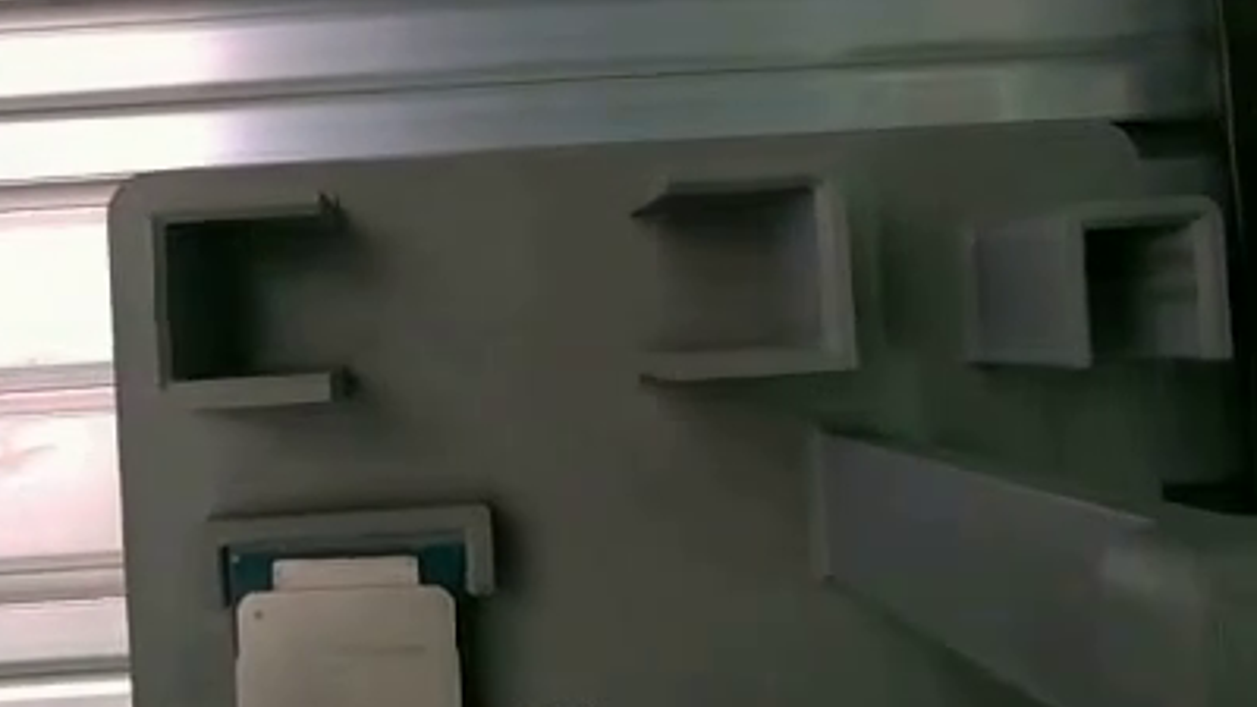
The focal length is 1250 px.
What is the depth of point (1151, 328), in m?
0.24
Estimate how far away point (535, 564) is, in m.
0.26
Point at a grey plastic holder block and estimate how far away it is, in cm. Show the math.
Location: (1158, 284)
Edge pixels: (969, 290), (1224, 277)
Size in the image = sqrt((1224 - 969)^2 + (290 - 277)^2) = 255 px
Physical size ≈ 4.6 cm
Distance from the camera = focal length * physical size / size in the image = 1250 * 4.6 / 255 = 22.5 cm
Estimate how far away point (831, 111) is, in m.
0.27
